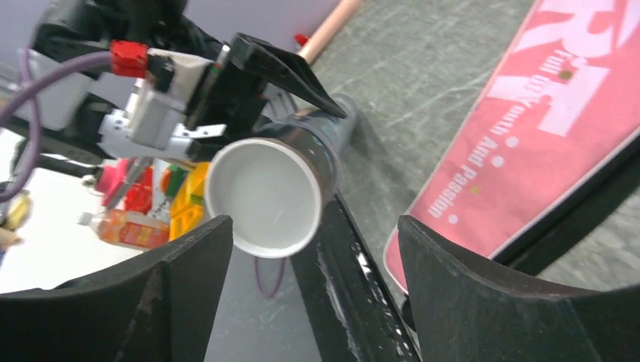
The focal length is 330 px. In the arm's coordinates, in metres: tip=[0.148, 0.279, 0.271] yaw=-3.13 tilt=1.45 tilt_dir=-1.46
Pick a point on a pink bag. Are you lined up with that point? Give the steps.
Pink bag: at (552, 121)
Where the gripper would land if lowered vertically: (493, 303)
Error right in the image ≈ 0.104 m
Error up in the image ≈ 0.157 m
Image right, in the arm's axes = (cos(yaw), sin(yaw)) = (cos(-3.13), sin(-3.13)) = (-1.000, -0.012)
Image up, in the arm's axes = (-sin(yaw), cos(yaw)) = (0.012, -1.000)
Move = error right * image right + error up * image up = 0.104 * (-1.000, -0.012) + 0.157 * (0.012, -1.000) = (-0.102, -0.158) m
Target = tip + move = (0.148, 0.279) + (-0.102, -0.158) = (0.046, 0.121) m
Length of the move = sqrt((-0.102)^2 + (-0.158)^2) = 0.188 m
Lined up (within 0.02 m)? 0.188 >= 0.02, so no
